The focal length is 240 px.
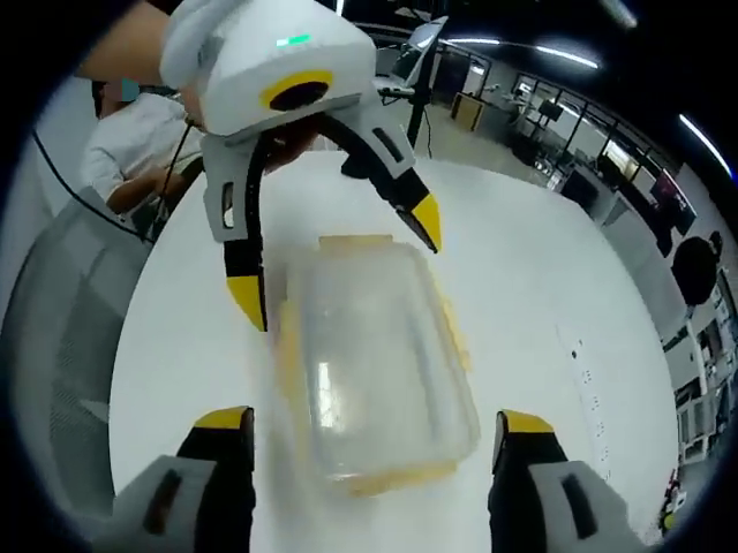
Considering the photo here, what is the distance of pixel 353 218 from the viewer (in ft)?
1.072

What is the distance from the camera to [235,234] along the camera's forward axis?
0.123 meters

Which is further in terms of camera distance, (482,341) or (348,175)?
(348,175)

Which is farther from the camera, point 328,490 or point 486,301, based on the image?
point 486,301

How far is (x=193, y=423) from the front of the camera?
0.498 feet

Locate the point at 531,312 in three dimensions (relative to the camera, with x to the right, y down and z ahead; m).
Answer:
(0.215, 0.024, 0.275)

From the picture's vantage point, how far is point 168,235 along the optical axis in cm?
27.0

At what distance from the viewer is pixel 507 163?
2.943m

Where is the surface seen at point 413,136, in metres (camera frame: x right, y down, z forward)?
(0.143, -0.534, 0.683)

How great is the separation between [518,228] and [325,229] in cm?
35.2

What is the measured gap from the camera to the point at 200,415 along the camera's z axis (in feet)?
0.518

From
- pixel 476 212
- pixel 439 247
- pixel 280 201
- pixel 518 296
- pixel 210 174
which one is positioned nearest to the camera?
pixel 210 174

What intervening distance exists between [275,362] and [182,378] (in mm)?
101

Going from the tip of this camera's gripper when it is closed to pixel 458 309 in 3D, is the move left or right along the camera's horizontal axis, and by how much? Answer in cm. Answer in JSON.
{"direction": "right", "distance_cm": 8.7}

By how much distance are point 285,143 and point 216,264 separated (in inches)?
7.16

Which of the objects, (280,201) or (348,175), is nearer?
(280,201)

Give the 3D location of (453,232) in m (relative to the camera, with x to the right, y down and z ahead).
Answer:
(0.124, -0.094, 0.342)

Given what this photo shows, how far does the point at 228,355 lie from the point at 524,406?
0.302 metres

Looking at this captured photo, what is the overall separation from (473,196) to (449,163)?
6.03 inches

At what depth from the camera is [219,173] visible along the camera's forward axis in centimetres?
10.4

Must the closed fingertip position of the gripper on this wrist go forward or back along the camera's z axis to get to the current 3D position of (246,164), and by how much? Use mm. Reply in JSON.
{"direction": "back", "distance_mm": 20}

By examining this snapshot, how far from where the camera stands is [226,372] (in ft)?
0.613

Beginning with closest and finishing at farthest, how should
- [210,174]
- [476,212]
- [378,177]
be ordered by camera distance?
[210,174] → [378,177] → [476,212]

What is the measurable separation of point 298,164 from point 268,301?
31.8 centimetres

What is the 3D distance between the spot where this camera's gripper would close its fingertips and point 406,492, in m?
0.111

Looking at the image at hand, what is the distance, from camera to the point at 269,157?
0.146 metres

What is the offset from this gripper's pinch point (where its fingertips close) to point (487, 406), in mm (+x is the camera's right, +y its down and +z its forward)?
(102, 53, 72)
